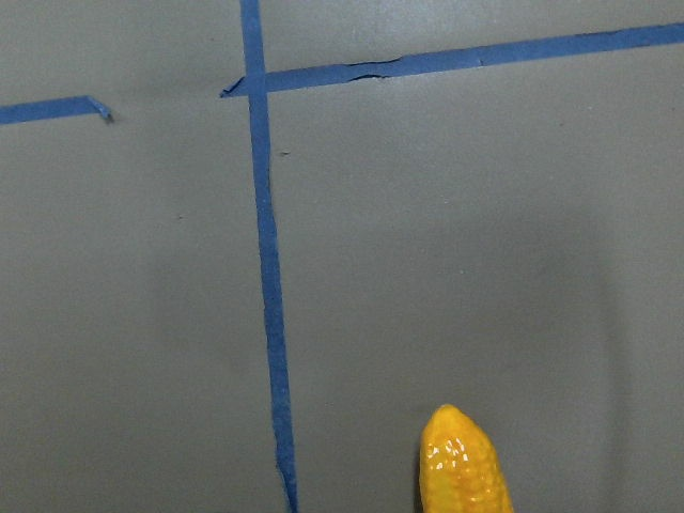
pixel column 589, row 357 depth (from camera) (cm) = 24.0
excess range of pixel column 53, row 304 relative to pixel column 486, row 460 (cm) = 5.1
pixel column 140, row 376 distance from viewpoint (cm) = 25.5
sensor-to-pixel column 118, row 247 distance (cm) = 25.8
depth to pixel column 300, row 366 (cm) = 24.9
